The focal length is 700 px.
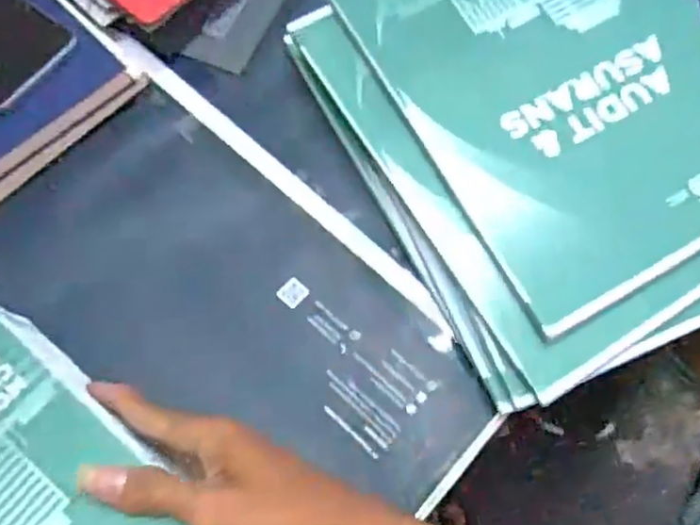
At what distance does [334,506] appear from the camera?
36.6 centimetres

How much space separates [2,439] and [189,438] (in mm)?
99

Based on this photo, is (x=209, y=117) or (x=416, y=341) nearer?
(x=416, y=341)

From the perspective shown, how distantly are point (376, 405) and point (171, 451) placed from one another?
0.408 feet

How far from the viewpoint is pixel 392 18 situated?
1.577 feet

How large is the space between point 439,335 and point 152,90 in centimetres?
29.0

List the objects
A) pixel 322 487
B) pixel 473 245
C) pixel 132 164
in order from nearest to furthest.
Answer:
pixel 322 487 → pixel 473 245 → pixel 132 164

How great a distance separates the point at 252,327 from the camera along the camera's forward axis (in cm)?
49.4

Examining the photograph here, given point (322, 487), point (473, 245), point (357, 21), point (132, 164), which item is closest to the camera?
point (322, 487)

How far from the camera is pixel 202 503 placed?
369mm

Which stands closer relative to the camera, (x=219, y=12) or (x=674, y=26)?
(x=674, y=26)

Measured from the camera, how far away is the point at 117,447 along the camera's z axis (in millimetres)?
403

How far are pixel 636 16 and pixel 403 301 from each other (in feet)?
0.830

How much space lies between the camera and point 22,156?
1.729 feet

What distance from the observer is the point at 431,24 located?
0.476m

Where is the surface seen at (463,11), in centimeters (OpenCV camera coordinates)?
(8.0, -17.6, 47.5)

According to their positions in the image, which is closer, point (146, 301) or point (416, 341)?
point (416, 341)

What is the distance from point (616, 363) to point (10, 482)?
0.336 m

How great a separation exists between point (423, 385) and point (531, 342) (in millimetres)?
84

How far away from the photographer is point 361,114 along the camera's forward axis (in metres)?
0.473

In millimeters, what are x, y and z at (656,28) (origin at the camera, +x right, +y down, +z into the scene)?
(209, -159, 444)

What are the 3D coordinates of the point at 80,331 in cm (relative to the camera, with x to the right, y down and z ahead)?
(-17.8, 4.5, 50.7)

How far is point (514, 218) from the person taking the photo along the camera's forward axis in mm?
423
